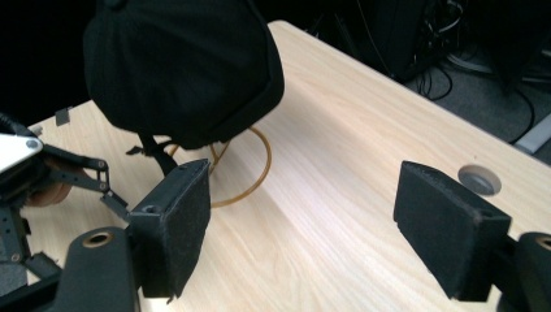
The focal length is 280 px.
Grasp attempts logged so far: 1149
Work out how far pixel column 495, row 274 is from the black cap @ column 181, row 72. In millimeters, please.
Answer: roughly 221 mm
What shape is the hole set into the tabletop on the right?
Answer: Round
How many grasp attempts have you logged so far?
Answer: 1149 grasp attempts
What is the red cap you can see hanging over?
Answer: The cap is black, not red; it's over a wooden table.
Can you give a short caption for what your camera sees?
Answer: Gripper jaws open above a light wood desk
Work out whether pixel column 529, row 39 or the black cap @ column 181, row 72 is the more distant one.
Answer: pixel column 529, row 39
